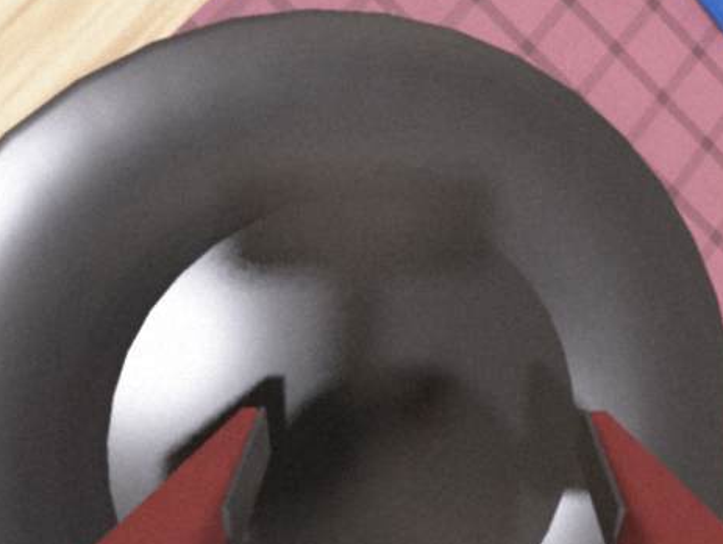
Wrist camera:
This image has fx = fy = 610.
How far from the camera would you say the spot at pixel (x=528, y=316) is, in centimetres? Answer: 19.3 cm
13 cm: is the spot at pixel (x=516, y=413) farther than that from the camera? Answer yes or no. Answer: yes
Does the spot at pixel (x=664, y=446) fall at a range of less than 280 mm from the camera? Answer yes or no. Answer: yes
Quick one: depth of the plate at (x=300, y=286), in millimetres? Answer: 181 mm
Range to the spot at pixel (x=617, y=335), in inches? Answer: 7.6 in
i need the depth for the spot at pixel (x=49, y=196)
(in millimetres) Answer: 160 mm
